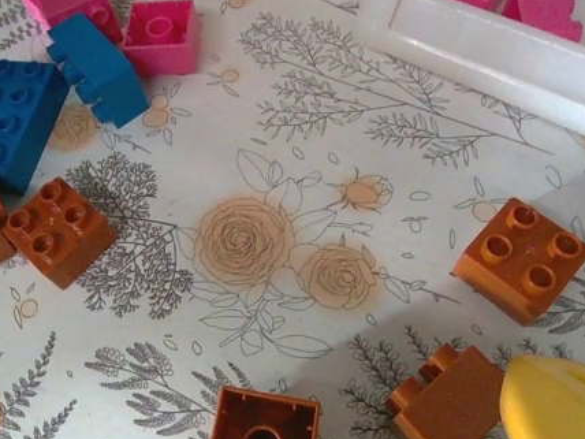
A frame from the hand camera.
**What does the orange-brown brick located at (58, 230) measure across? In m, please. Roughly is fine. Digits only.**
0.04

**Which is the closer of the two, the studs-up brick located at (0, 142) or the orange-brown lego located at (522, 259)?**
orange-brown lego

